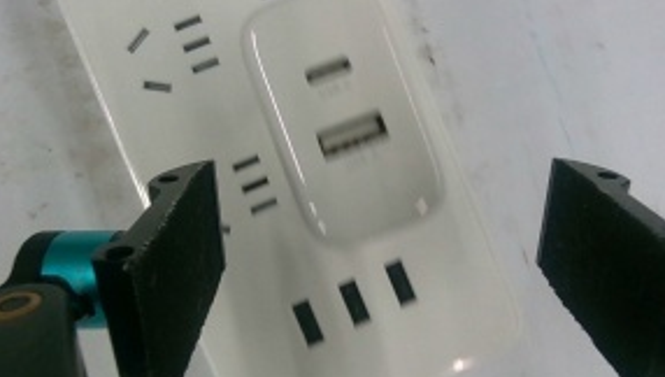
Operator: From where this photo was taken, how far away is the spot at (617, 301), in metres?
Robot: Maybe 0.083 m.
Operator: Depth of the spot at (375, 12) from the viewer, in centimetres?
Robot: It's roughly 14.6 cm from the lens.
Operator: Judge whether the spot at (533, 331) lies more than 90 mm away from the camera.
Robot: yep
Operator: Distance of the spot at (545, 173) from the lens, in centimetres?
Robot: Around 17.6 cm.
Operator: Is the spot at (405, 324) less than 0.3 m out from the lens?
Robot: yep
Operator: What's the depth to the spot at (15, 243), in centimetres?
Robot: Approximately 16.3 cm.
